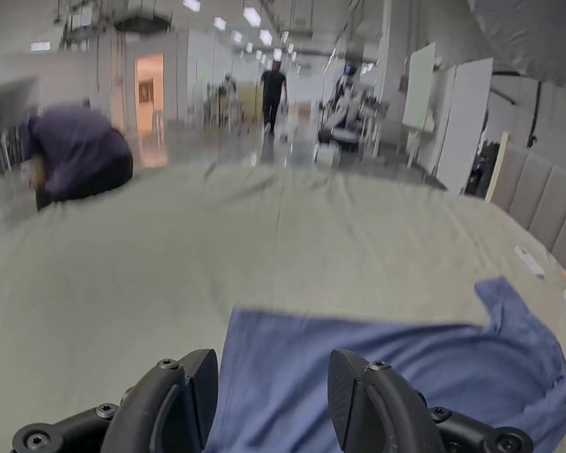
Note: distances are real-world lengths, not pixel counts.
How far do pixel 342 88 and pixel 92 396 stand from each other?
14.253 feet

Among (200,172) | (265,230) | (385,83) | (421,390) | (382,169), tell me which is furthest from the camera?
(385,83)

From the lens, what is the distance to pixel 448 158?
9.010ft

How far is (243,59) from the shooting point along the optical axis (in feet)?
18.93

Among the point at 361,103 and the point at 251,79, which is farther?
the point at 251,79

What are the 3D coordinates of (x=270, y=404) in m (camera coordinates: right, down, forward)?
(-0.013, 0.193, 0.215)

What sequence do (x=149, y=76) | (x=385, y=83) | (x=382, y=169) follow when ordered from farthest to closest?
(x=149, y=76)
(x=385, y=83)
(x=382, y=169)

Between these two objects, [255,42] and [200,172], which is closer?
[200,172]

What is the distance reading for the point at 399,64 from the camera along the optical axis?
4280 millimetres

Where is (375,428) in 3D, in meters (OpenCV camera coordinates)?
(0.032, 0.065, 0.057)

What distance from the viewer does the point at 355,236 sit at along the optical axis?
54.4 cm

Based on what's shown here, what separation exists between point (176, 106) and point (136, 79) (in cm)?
161.1

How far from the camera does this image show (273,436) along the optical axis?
0.18 m

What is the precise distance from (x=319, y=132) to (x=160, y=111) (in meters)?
4.29

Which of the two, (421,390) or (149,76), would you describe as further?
(149,76)

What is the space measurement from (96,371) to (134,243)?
30.7 centimetres

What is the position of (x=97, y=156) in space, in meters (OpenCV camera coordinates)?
(-0.651, -0.267, 0.669)

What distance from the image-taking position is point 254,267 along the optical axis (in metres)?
0.42

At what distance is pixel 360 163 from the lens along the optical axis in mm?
3380

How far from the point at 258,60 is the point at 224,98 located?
67.60 inches

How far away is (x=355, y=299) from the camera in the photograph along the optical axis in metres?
0.37

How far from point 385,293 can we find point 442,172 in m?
3.38

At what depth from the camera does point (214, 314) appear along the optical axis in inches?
12.61
